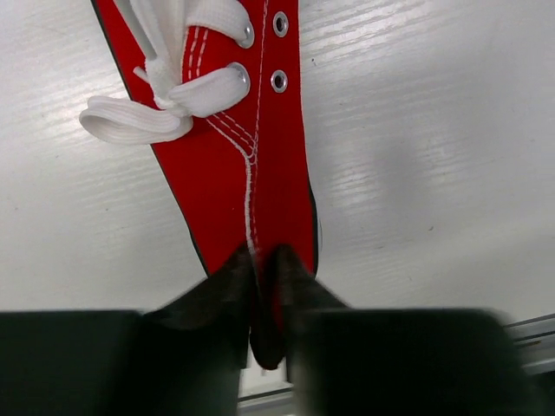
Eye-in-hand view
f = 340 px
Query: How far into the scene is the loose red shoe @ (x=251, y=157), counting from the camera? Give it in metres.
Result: 0.11 m, roughly.
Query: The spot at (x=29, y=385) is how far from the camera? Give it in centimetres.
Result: Around 3 cm.
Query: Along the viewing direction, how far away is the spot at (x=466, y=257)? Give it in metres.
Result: Roughly 0.19 m.
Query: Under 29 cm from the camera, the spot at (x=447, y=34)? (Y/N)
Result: Y
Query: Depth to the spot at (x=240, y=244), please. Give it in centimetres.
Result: Roughly 13 cm.
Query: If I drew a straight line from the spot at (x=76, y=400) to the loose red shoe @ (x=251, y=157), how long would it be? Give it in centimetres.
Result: Roughly 9 cm.
